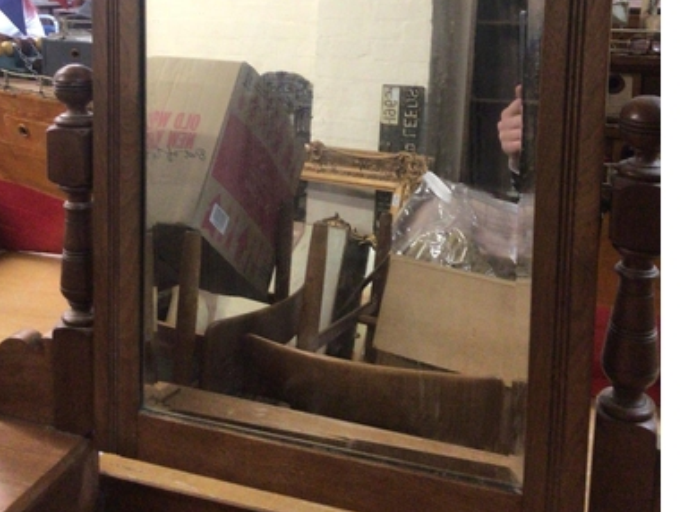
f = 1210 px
Looking at this picture, how long is the dark wooden post near (76,249)?
Answer:
In the real world, the longest dimension of the dark wooden post near (76,249) is about 34.9 cm.
